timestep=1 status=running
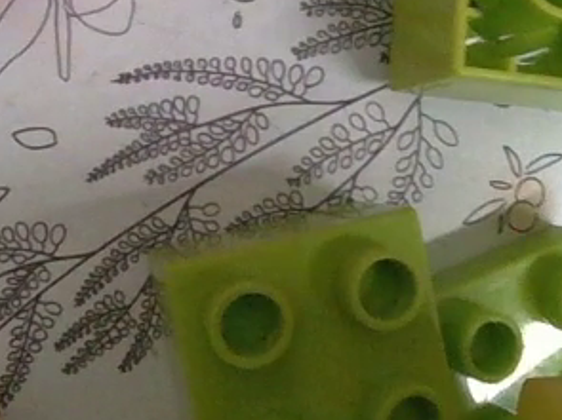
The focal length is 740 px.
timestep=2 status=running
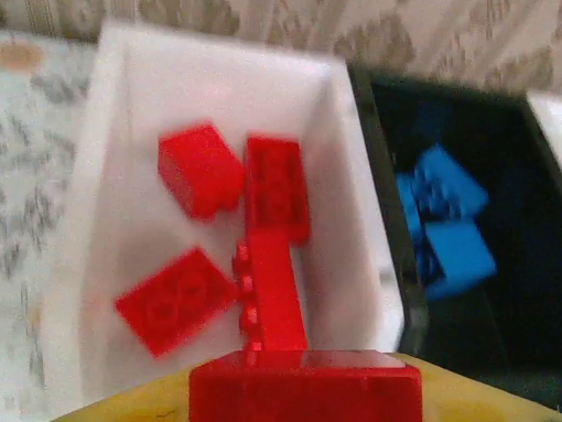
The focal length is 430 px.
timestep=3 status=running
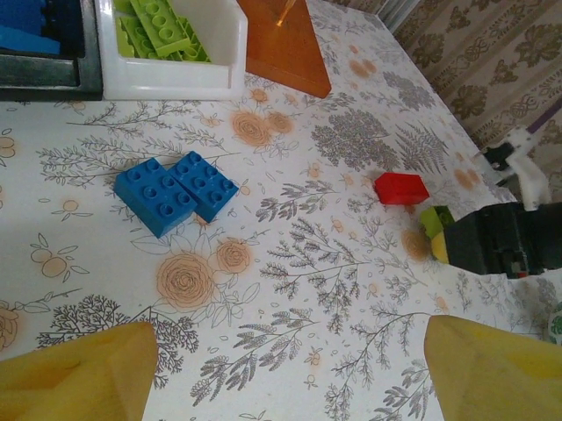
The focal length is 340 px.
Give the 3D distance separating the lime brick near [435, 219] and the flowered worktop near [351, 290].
15.1 cm

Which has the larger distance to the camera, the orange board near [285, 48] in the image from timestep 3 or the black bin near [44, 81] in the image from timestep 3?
the orange board

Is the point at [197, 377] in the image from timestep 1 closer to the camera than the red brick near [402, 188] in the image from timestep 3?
yes

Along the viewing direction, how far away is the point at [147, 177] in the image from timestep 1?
10.0 cm

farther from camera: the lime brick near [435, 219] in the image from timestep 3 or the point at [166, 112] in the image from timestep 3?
the lime brick near [435, 219] in the image from timestep 3

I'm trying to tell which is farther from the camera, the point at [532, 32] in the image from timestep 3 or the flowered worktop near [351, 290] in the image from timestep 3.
the point at [532, 32] in the image from timestep 3

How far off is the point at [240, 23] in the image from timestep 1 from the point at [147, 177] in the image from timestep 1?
2.5 cm

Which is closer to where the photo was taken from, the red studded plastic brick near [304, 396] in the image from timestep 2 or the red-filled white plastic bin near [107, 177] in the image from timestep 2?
the red studded plastic brick

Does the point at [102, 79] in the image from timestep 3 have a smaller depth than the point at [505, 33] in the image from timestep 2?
yes

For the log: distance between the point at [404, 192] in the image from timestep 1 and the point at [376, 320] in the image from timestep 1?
2.9 cm

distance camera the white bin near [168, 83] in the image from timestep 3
26.8 cm

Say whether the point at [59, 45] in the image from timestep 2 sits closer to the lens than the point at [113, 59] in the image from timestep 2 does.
no

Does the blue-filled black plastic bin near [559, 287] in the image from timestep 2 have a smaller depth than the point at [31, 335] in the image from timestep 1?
no

